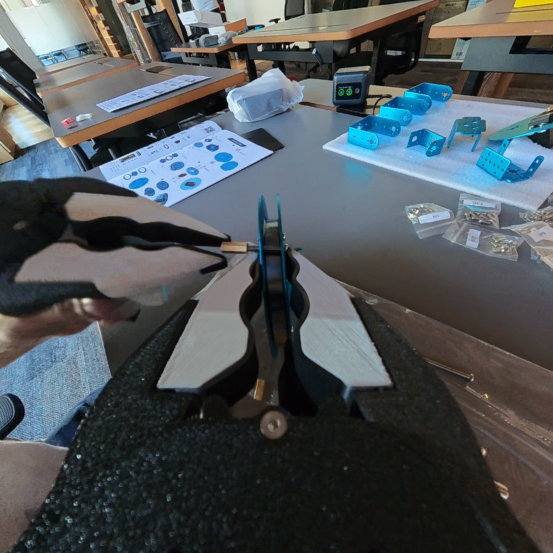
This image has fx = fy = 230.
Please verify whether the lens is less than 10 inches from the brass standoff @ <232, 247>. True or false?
True
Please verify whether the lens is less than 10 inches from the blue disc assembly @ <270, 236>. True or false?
True
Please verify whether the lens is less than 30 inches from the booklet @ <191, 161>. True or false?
True
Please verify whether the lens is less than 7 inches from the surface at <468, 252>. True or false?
False
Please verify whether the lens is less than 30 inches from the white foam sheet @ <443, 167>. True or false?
True
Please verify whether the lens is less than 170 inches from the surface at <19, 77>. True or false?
True
